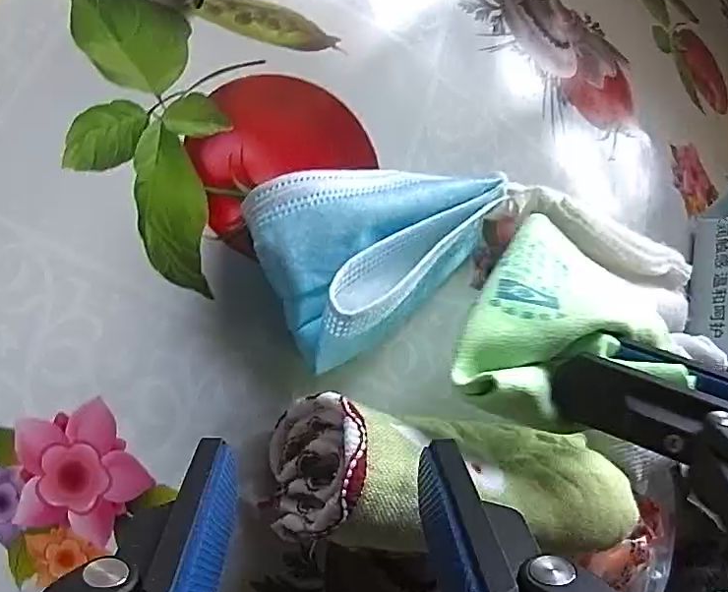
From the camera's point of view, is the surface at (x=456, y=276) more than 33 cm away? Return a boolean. False
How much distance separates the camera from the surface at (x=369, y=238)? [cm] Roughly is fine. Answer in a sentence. The camera is separated from the surface at (x=369, y=238) by 17 cm.
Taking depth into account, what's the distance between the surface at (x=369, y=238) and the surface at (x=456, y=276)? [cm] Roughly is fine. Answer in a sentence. The surface at (x=456, y=276) lies at a distance from the surface at (x=369, y=238) of about 6 cm.
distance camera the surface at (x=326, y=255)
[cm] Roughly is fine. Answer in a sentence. The scene depth at the surface at (x=326, y=255) is 17 cm.
